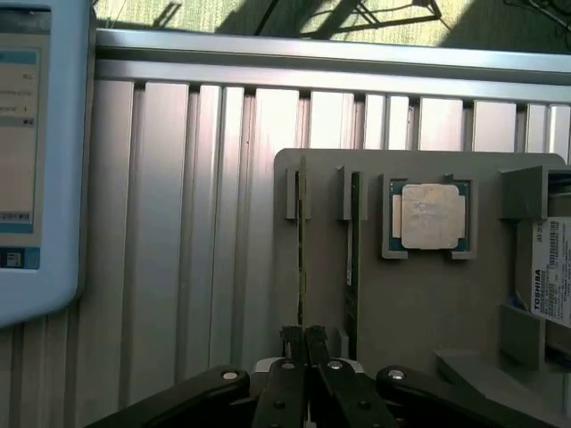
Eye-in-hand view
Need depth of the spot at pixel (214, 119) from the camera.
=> 9.9 in.
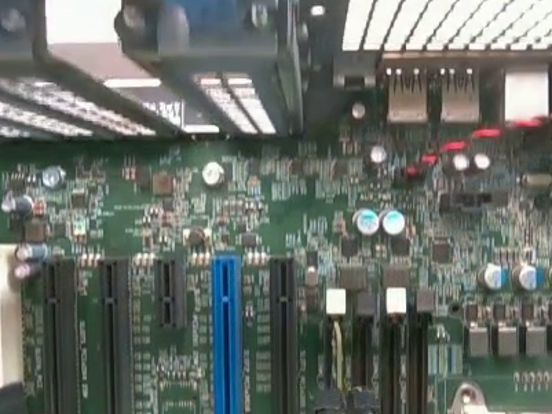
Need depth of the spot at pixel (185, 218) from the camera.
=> 7.9 in.
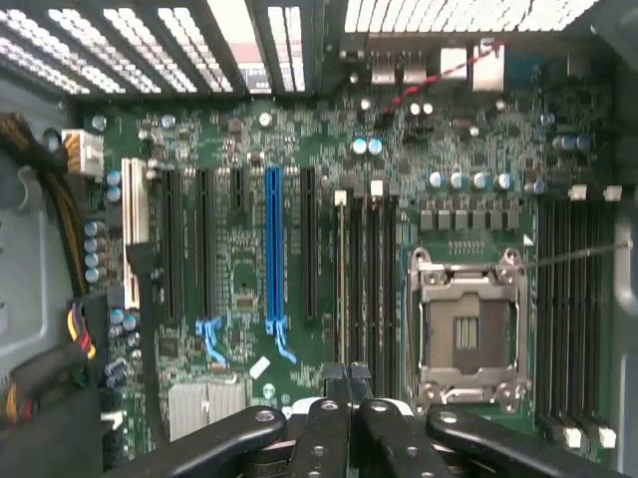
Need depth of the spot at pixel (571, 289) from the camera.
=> 9.4 in.
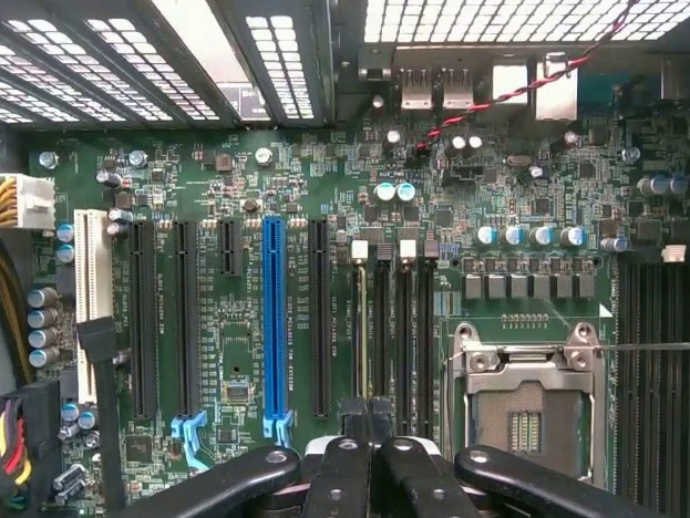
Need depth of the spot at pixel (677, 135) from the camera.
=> 8.0 in.
